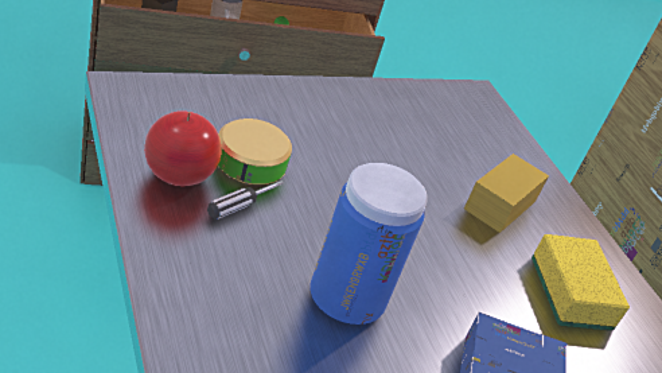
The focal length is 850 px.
How far into the scene is the screwdriver near 236,201, counting from the camera, in cm? Looks like 88.8 cm.
I'd like the distance from the camera to the sponge near 579,283. [cm] Roughly 89.0 cm.
Please compare the block near 506,193 and point 397,111 and say which is nearer to the camera. The block near 506,193 is nearer.
From where this photo was taken, how far away is point 405,232, in cm? That's 74.4 cm.
distance from camera to point 49,189, in cm? Roughly 221.0 cm.
In this image, which is closer: point 242,128 or point 442,129? Should be point 242,128.
Which sits further from the lens, point 633,243 or point 311,280? Point 633,243 is deeper.
How far is point 405,232 to the block near 506,193, in cm? About 26.9 cm apart.
